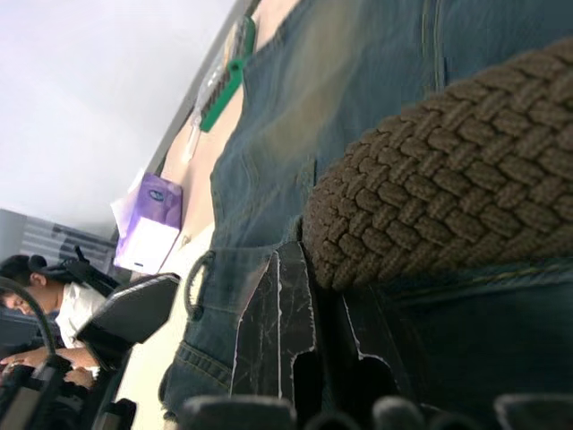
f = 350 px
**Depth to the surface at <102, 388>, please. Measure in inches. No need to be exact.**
The camera is 7 inches from the surface at <102, 388>.

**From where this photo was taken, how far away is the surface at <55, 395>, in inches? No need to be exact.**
It's roughly 6 inches from the lens.

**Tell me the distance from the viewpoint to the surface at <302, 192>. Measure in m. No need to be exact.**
Estimated at 0.22 metres.

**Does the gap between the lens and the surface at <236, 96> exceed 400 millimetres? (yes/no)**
yes

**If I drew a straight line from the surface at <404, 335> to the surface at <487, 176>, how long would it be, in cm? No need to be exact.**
Best guess: 3 centimetres.

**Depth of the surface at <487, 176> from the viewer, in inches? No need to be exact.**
The depth is 2 inches.

